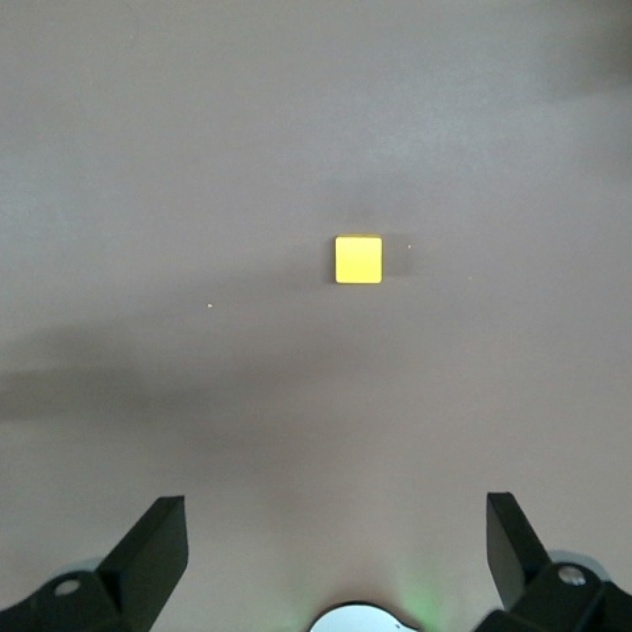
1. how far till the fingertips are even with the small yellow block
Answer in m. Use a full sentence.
Along the tool axis, the small yellow block sits beyond the tool tip by 0.397 m.
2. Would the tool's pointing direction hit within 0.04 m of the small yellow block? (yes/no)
no
